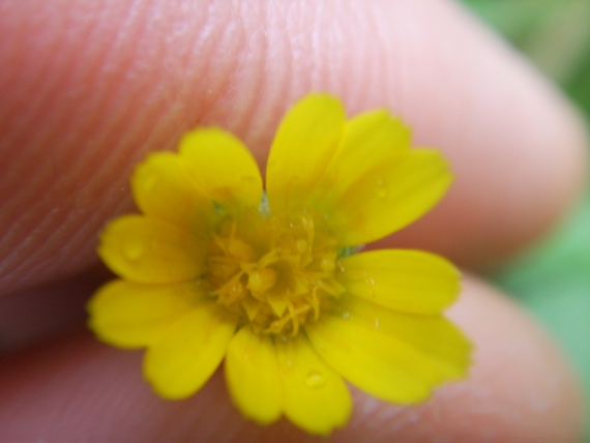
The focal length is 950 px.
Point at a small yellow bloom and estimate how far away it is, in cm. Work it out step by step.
Location: (285, 268)
Opposite edges: (105, 262), (459, 274)
Apparent size = √((459 − 105)² + (274 − 262)²) = 354 px
Actual size ≈ 1.1 cm
Distance from the camera = focal length × actual size ÷ apparent size = 950 × 1.1 ÷ 354 = 3.0 cm
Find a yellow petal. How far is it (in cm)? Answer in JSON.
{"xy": [390, 351], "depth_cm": 2.9}
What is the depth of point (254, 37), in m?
0.033
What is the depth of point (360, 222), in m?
0.031
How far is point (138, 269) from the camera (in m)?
0.028
